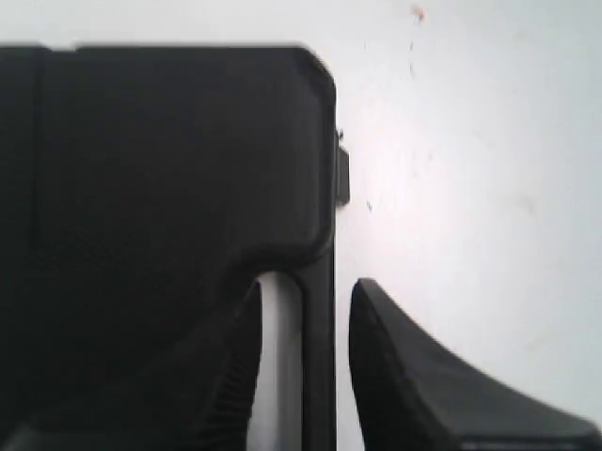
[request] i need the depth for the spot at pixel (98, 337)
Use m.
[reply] 0.171 metres
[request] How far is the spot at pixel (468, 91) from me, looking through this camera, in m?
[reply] 0.246 metres
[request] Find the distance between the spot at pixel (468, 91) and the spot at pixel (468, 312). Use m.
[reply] 0.115 metres
